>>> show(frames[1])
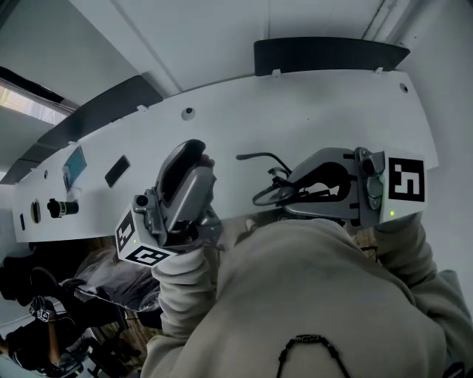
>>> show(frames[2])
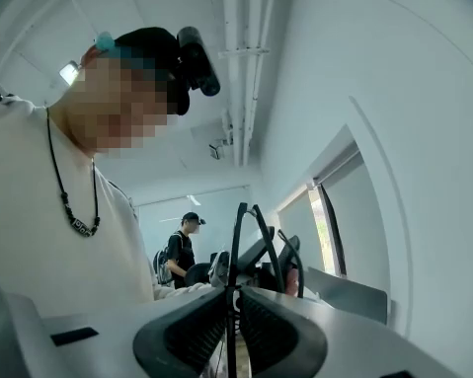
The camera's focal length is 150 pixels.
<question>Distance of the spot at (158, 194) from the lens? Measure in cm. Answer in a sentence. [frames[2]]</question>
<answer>I'd say 274.2 cm.</answer>
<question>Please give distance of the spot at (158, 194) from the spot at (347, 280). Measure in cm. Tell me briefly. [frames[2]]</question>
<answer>305.7 cm or so.</answer>
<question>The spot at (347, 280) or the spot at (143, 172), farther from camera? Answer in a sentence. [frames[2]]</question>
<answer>That would be the spot at (143, 172).</answer>
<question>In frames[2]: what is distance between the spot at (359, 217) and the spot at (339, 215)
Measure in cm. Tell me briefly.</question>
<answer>About 20.2 cm apart.</answer>
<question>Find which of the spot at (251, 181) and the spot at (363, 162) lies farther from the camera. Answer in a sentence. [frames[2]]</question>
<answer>The spot at (251, 181) is more distant.</answer>
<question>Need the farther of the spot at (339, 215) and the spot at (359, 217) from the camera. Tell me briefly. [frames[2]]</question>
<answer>Farther: the spot at (339, 215)</answer>
